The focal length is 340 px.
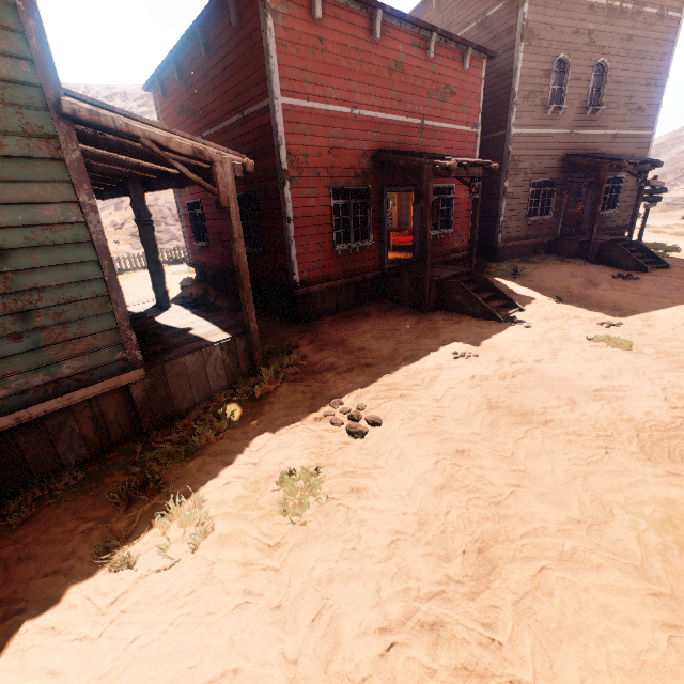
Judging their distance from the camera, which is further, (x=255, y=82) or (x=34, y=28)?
(x=255, y=82)

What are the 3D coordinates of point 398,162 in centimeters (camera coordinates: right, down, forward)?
(140, -446, 852)

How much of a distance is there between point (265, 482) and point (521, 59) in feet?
50.9

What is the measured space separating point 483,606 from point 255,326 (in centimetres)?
476

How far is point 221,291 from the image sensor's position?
12.7m

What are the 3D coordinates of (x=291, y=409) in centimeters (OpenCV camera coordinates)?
(-78, 104, 526)

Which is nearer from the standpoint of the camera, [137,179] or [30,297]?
[30,297]

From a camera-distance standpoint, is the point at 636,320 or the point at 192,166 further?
the point at 636,320

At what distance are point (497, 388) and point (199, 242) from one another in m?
11.5

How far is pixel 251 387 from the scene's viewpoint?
573 cm

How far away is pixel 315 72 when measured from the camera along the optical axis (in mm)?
7484

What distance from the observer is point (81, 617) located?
2.77m

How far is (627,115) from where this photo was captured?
46.7 feet

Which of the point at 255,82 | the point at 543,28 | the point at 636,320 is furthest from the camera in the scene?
the point at 543,28

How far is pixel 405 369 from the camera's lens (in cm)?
623

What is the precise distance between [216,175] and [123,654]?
5.22 meters

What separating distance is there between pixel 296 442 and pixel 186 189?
11.4 metres

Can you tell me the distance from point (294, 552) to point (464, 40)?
13.2m

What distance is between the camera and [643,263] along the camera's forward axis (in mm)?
12352

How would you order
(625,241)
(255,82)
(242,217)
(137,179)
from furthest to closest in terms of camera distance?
1. (625,241)
2. (242,217)
3. (255,82)
4. (137,179)

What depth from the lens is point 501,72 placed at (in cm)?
1245

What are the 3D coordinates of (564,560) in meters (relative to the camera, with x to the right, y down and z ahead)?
(1.92, 1.88, 2.94)

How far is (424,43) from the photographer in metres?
9.27
